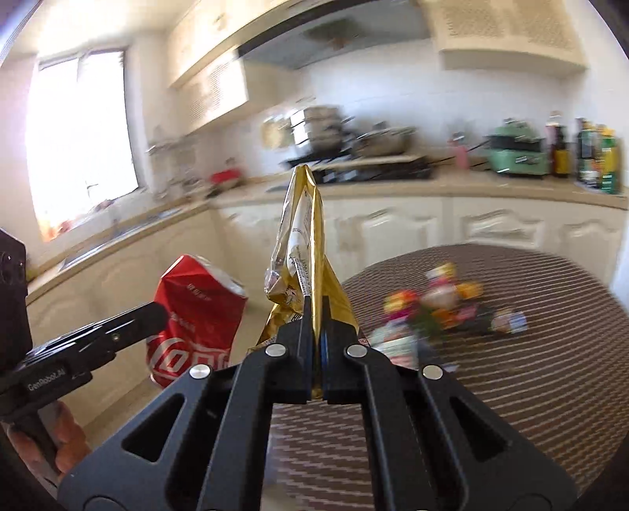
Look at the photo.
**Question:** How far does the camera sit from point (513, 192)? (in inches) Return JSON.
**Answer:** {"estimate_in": 21.8}

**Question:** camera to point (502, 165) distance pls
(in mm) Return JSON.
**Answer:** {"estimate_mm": 658}

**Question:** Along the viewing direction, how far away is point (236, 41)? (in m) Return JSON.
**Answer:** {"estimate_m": 1.034}

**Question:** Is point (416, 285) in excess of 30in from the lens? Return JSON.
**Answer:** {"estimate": false}

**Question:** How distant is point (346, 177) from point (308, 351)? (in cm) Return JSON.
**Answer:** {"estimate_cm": 93.8}

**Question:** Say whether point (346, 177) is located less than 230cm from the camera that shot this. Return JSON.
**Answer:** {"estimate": true}

